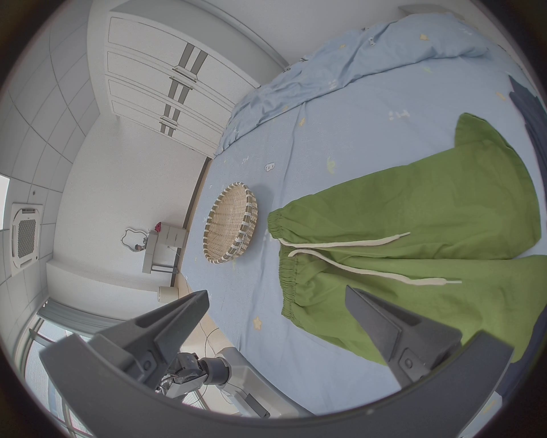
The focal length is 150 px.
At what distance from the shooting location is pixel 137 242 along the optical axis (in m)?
2.146

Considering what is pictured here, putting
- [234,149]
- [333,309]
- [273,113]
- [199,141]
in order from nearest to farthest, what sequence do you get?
[333,309] → [273,113] → [234,149] → [199,141]

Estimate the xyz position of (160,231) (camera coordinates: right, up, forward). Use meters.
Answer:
(-2.124, -0.236, 2.374)

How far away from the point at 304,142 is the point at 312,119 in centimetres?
9.6

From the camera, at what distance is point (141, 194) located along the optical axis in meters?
2.029

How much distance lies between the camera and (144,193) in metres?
2.059

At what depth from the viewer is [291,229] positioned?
0.784ft

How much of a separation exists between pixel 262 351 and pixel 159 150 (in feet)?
9.724

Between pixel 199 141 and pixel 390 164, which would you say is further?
pixel 199 141

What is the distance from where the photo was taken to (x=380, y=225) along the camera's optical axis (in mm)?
200

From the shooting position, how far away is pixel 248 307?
1.235 feet

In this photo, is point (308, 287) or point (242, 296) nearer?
point (308, 287)

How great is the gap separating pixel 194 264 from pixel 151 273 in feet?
8.895

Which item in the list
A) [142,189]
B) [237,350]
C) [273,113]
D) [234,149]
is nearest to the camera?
[237,350]

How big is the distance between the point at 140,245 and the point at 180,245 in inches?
31.97

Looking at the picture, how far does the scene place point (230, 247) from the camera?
1.247ft

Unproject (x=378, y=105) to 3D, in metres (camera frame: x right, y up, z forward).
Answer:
(0.260, 0.277, 0.255)

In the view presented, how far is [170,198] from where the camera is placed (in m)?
2.412

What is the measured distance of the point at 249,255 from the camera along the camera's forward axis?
1.431 feet

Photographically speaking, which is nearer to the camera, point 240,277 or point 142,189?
point 240,277

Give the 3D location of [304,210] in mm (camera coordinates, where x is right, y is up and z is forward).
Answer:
(50, 14, 231)

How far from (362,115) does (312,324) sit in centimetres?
46.6

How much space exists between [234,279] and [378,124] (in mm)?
583
